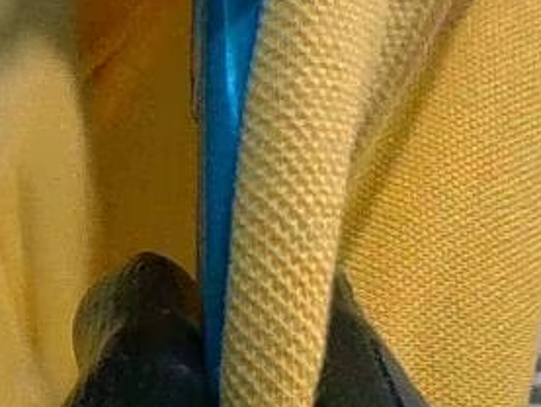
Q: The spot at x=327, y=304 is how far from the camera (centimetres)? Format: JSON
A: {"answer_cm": 6.5}
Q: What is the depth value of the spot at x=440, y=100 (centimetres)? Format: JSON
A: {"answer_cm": 11.5}
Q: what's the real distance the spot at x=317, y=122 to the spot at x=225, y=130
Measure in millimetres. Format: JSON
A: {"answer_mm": 8}
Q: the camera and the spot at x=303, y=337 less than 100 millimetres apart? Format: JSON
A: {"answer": true}
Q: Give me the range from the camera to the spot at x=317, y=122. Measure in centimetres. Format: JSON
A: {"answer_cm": 6.5}
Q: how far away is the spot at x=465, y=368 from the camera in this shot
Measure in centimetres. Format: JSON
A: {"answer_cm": 10.8}
